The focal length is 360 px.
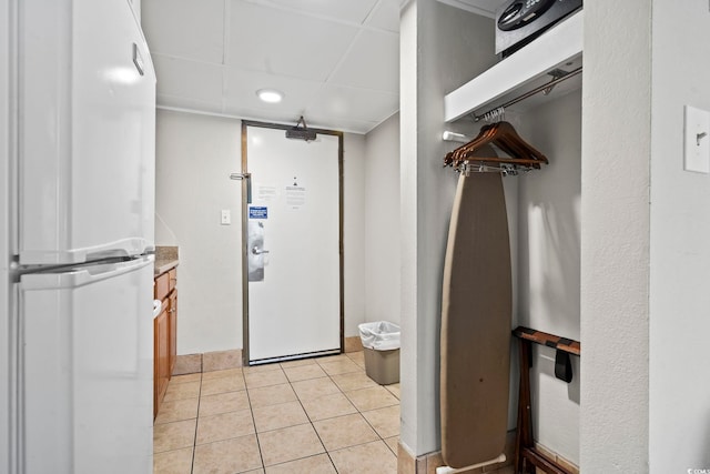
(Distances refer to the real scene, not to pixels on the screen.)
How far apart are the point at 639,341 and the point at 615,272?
0.45ft

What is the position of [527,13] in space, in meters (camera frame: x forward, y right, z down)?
(1.34, 0.65, -0.83)

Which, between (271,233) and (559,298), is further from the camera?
(271,233)

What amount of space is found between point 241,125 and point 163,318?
1.75 m

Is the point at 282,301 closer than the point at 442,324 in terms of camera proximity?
No

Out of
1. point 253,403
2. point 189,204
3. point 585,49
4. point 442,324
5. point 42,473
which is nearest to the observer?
point 42,473

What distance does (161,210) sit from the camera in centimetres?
294

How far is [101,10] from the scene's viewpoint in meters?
0.70

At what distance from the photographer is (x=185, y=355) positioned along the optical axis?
2.96 m

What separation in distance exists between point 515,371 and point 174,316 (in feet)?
7.99

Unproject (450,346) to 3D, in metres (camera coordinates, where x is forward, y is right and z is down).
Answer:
(1.52, 0.41, 0.47)

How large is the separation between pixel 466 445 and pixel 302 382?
1547 millimetres

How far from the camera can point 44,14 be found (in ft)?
1.80

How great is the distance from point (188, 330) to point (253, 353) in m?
0.59

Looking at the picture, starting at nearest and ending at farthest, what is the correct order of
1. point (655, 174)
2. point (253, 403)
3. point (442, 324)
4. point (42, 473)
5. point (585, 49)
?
point (42, 473) → point (655, 174) → point (585, 49) → point (442, 324) → point (253, 403)

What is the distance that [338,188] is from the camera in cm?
348

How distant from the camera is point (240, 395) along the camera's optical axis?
8.34 feet

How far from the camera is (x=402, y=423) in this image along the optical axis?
166 cm

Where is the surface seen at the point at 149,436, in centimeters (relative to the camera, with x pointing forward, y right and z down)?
(108, -63, 61)

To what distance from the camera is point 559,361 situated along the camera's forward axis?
1.51 m

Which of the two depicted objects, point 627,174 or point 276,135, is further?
point 276,135

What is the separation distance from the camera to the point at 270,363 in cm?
320

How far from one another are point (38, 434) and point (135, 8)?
4.02ft
